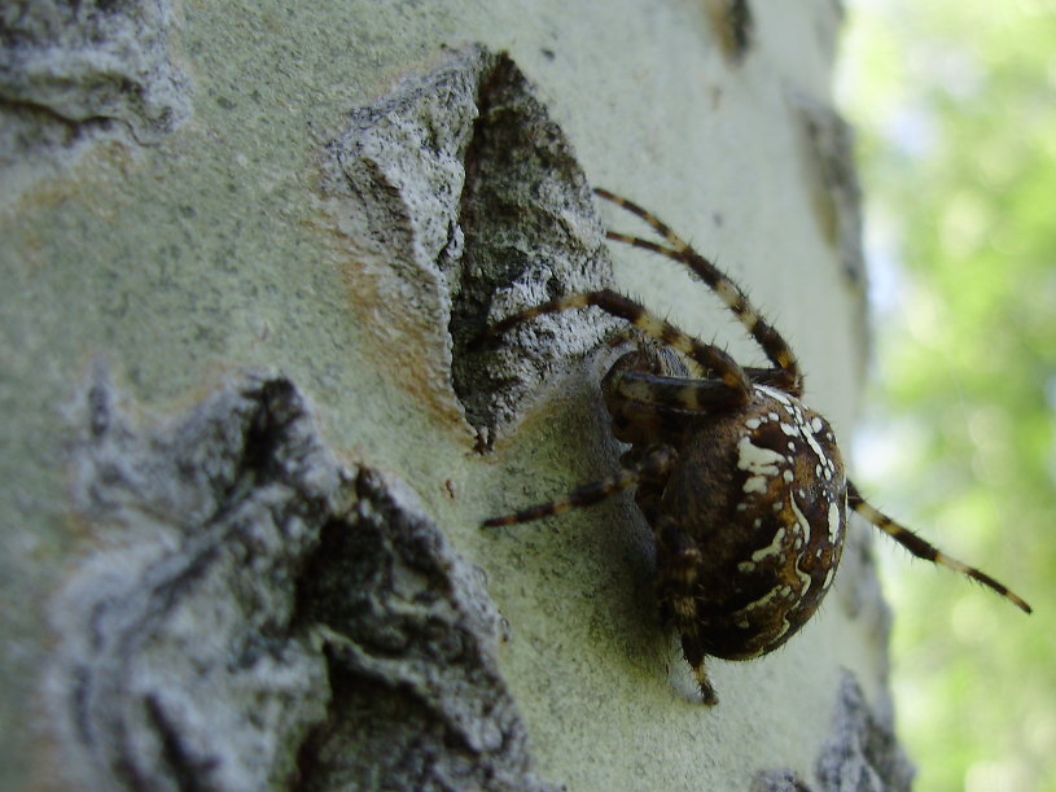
Compared to 4.1 cm, is the spider located at (726,469) wider? (Y/N) Answer: N.
What's the z-distance of the spider located at (726,469) from the camera? Measure in centimetres. Answer: 9.1 cm.
